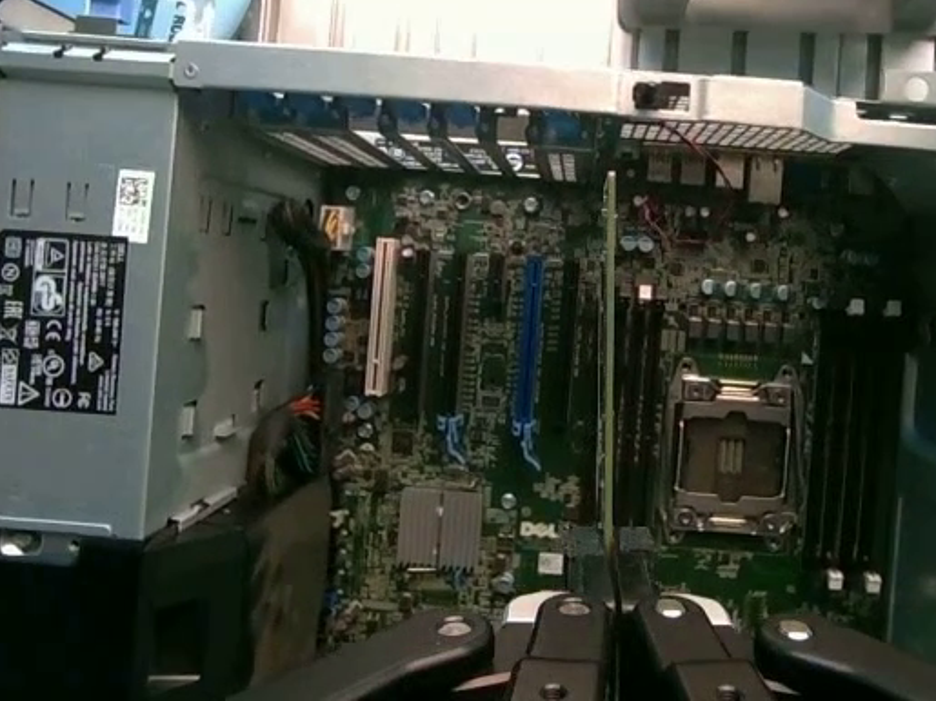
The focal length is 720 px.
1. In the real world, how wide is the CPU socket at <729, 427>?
6.9 cm.
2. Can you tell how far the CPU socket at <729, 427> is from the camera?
39.4 cm.
